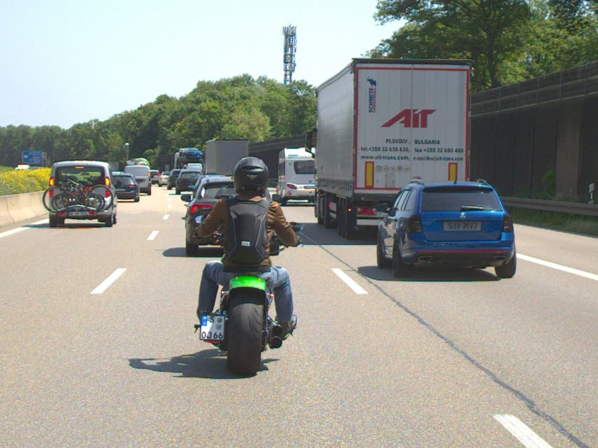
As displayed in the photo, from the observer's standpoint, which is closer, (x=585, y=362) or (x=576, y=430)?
(x=576, y=430)

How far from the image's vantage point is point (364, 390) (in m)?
12.9

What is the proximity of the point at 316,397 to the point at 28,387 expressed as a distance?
211 cm

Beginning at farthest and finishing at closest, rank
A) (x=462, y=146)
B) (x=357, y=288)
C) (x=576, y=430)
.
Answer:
(x=462, y=146)
(x=357, y=288)
(x=576, y=430)

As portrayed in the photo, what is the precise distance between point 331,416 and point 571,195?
46214 millimetres

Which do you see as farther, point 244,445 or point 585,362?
point 585,362

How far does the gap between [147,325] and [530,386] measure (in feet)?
19.1

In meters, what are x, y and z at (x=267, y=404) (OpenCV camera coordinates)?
(-0.21, 1.19, 12.04)

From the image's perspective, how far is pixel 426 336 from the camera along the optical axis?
56.3ft

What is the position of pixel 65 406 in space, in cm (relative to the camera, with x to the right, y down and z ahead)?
(-154, 119, 1184)

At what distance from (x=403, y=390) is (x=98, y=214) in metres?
35.7

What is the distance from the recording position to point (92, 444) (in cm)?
1011

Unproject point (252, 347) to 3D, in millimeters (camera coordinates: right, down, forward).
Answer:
(-328, 872, 12831)

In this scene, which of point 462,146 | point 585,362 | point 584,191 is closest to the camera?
point 585,362

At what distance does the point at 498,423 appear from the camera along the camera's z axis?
441 inches

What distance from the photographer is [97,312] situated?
19479 mm

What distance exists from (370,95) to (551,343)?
2214 centimetres

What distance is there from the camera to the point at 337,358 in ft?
49.6

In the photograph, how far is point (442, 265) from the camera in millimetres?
26253

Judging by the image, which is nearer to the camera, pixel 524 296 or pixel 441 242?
pixel 524 296

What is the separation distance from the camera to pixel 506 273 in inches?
1088

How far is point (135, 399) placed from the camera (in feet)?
39.9

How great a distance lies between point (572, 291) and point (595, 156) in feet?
114
